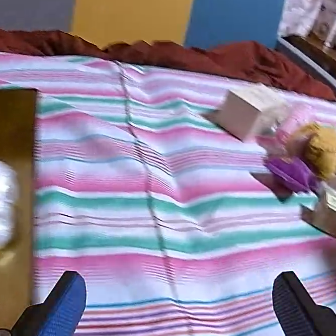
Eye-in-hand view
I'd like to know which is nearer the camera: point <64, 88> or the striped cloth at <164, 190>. The striped cloth at <164, 190>
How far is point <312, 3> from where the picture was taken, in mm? Around 1158 mm
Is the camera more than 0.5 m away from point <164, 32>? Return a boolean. True
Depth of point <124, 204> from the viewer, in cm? Around 25.6 cm
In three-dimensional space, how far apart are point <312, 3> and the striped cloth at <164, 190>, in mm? Around 1340 mm
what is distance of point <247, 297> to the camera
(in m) Around 0.212 m
